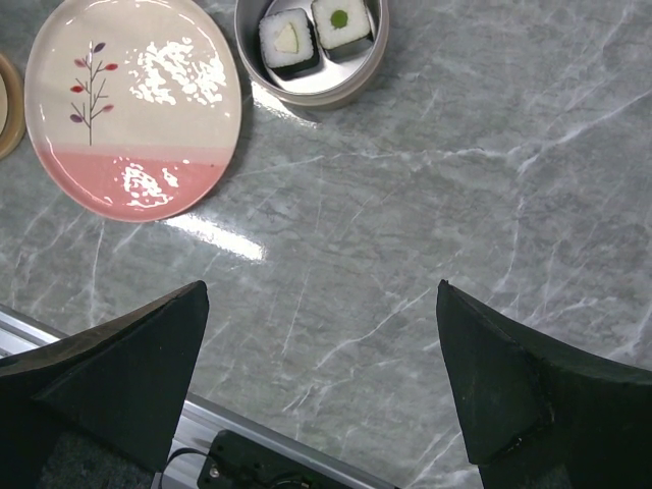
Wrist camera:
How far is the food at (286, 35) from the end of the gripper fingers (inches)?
About 9.7 in from the food at (286, 35).

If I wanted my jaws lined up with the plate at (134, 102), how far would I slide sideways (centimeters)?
About 17.6 cm left, I think.

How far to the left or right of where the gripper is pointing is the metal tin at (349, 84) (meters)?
It comes to 0.016 m right.

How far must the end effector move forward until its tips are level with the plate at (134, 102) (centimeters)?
Approximately 24.4 cm.

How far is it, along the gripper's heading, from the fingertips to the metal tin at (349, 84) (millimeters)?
Around 200 mm forward.

